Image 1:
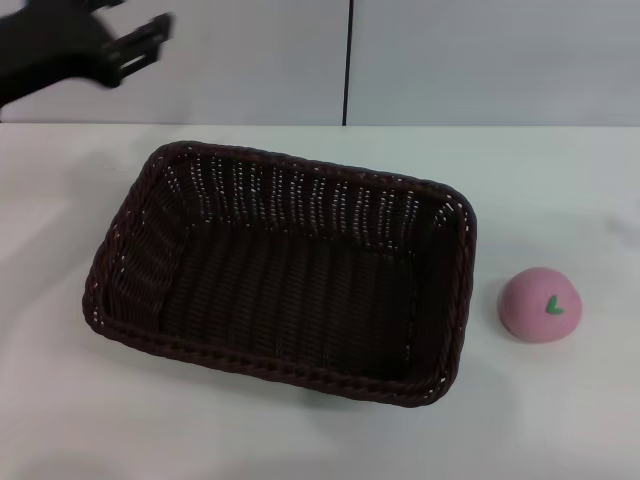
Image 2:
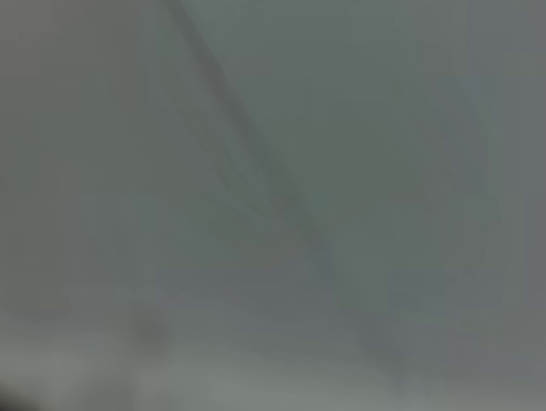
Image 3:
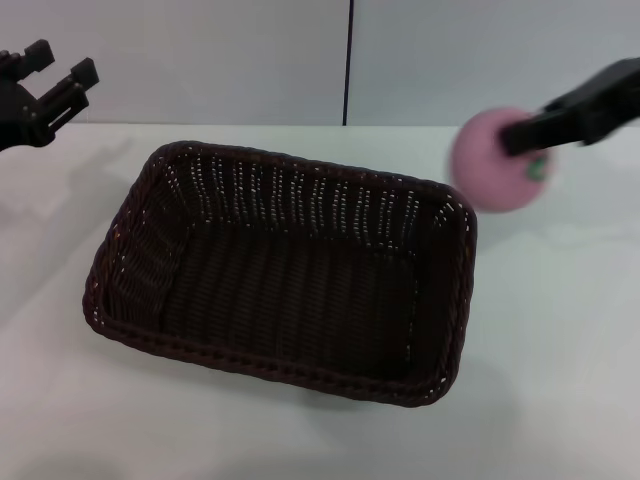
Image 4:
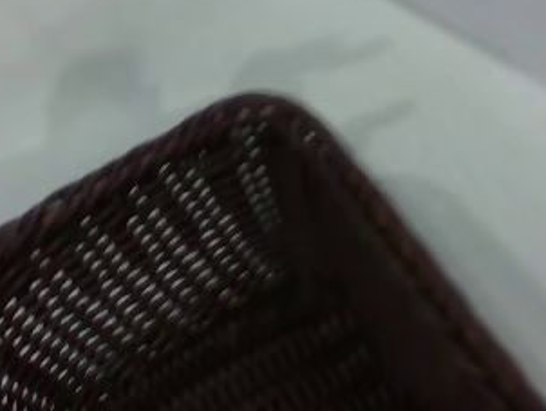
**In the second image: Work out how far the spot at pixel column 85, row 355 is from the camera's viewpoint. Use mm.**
777 millimeters.

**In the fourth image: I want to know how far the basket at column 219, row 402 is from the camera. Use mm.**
531 millimeters.

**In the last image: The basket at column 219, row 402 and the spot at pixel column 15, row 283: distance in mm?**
114 millimeters.

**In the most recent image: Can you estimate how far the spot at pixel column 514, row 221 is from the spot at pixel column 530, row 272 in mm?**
32 millimeters.

